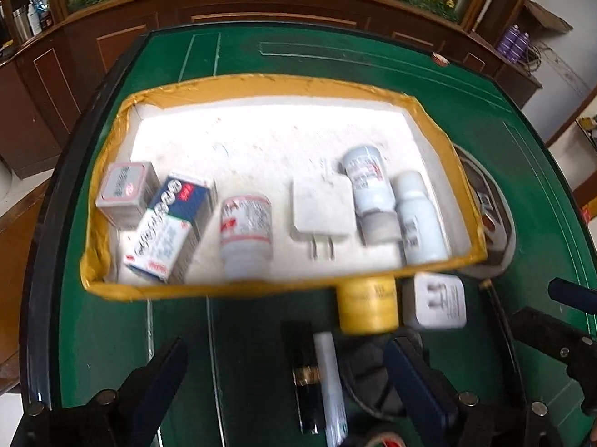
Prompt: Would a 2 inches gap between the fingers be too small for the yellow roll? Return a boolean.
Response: false

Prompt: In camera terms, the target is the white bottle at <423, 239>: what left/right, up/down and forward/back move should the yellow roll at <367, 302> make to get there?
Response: 2.0 inches right, 1.6 inches up, 1.0 inches forward

